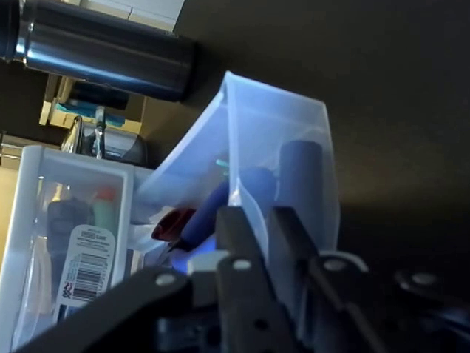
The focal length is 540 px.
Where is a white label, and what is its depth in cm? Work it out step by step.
Position in the image: (89, 256)
Endpoints: (65, 262), (110, 273)
Size in the image = √((110 − 65)² + (273 − 262)²) = 46 px
True size ≈ 2.9 cm
Distance from the camera = focal length × true size ÷ size in the image = 540 × 2.9 ÷ 46 = 34.0 cm
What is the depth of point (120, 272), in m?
0.336
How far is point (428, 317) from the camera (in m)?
0.116
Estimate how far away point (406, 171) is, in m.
0.234
